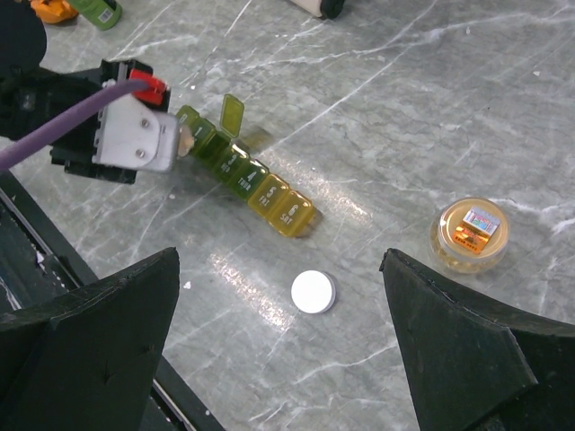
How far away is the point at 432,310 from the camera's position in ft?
0.316

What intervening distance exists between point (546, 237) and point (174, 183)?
373mm

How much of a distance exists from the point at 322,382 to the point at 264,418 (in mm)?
65

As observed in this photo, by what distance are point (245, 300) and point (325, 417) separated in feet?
0.418

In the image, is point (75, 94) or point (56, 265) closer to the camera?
point (75, 94)

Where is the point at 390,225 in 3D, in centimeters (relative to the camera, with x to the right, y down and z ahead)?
(8.8, 1.1, 32.3)

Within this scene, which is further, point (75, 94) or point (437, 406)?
point (75, 94)

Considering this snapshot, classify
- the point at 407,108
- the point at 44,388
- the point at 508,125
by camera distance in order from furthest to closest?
1. the point at 407,108
2. the point at 508,125
3. the point at 44,388

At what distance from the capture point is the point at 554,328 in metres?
0.066

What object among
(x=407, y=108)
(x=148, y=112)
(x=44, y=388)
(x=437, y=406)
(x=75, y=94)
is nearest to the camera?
(x=44, y=388)

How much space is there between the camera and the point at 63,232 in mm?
458

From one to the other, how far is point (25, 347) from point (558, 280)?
0.329 m

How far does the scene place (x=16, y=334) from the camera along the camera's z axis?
0.063 meters

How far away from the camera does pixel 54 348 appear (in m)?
0.072

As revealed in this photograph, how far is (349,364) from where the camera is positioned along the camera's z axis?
1.005ft

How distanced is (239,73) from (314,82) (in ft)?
0.325

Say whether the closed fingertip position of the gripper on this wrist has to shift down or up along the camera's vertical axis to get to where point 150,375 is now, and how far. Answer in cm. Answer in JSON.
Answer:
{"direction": "down", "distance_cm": 3.6}

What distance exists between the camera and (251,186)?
0.352 meters

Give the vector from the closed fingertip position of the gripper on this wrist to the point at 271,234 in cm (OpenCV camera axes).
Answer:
(-1.8, 0.3, 21.0)

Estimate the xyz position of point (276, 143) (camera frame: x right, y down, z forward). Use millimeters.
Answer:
(-19, -76, 383)

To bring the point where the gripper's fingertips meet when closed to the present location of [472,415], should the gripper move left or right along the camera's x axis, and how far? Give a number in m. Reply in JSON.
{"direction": "right", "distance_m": 0.044}

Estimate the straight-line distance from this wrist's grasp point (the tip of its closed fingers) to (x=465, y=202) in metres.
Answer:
0.134

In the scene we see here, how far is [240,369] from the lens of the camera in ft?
1.106

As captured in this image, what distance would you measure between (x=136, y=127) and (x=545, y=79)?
13.37 inches

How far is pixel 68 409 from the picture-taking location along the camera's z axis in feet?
0.254

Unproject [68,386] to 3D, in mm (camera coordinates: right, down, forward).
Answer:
(-49, 38, 76)
